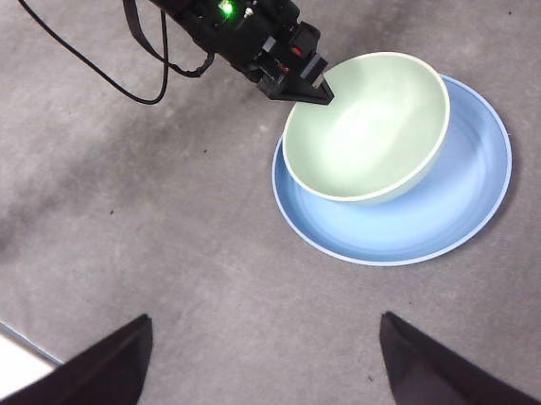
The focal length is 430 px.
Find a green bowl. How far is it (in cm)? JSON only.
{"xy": [362, 148], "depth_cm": 39.5}
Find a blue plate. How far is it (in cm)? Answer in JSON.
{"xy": [421, 226], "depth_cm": 36.1}
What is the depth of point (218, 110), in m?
0.484
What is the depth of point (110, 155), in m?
0.503
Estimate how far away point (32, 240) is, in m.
0.482
